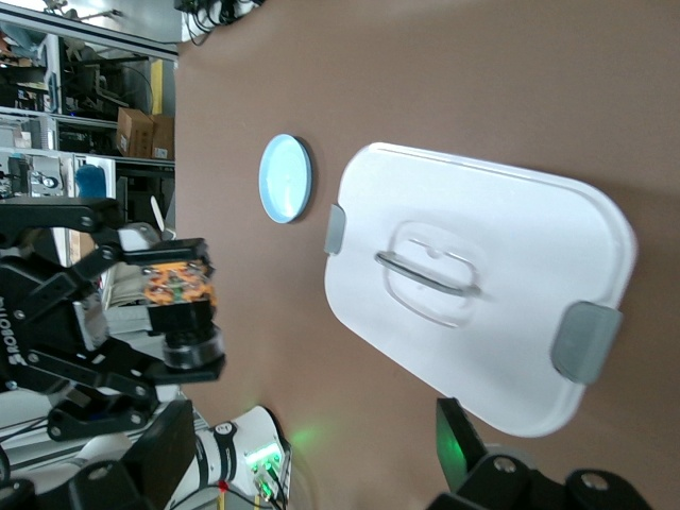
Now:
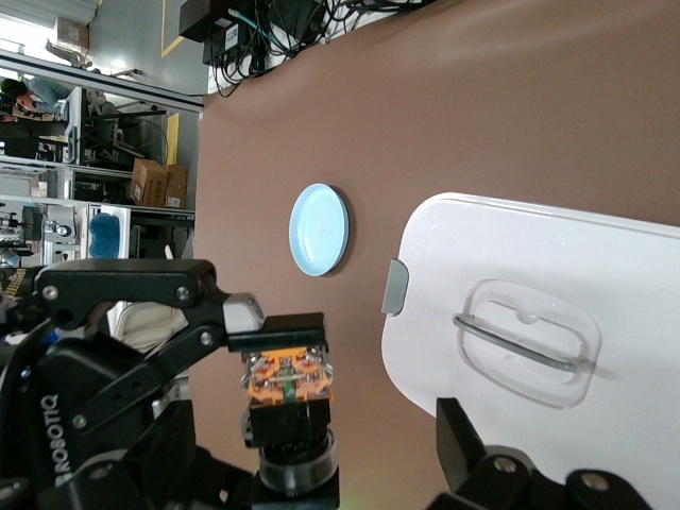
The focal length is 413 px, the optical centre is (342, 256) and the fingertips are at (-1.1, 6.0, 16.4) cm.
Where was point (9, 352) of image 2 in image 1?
out of view
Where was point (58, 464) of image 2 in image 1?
[9, 347]
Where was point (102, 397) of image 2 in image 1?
[33, 297]
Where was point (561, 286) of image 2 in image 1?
[461, 225]
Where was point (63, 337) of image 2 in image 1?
[4, 255]
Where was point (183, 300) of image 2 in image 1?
[87, 226]
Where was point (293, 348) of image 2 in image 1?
[174, 262]
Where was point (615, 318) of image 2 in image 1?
[497, 250]
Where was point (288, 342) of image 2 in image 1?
[169, 257]
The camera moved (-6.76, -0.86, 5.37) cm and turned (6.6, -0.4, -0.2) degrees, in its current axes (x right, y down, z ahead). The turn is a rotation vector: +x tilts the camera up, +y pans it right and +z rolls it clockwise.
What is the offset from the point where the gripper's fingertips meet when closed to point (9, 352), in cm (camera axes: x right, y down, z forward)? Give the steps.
In image 1: out of view, so can't triangulate
Depth ≈ 16.0 cm
Right of the camera ≈ -13.1 cm
Down from the camera ≈ 3.8 cm
From the fingertips = (right, down, depth) − fingertips = (-13.1, 3.8, 16.0) − (-1.1, 6.0, 16.4) = (-12.0, -2.2, -0.4) cm
Between the fingers? no
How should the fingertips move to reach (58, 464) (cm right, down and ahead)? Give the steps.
In image 1: (9, 347)
Lens distortion: small
Corrected for the turn = (9, 347) rotated by (-6.6, 0.4, 0.2) degrees = (3, 397)
Disparity in y = 397 − 464 = -67 px
Pixels from centre = 397 − 256 = 141 px
Depth = (focal length × move down − pixels from centre × move ahead) ÷ disparity = (413 × (-0.86) − 141 × 5.37) ÷ (-67) = (-355.18 − 757.17) ÷ (-67) = -1112.35 ÷ (-67) = 16.6 cm
Right of the camera ≈ -11.6 cm
Down from the camera ≈ 8.5 cm
From the fingertips = (right, down, depth) − fingertips = (-11.6, 8.5, 16.6) − (-1.1, 6.0, 16.4) = (-10.5, 2.5, 0.2) cm
Between the fingers? no
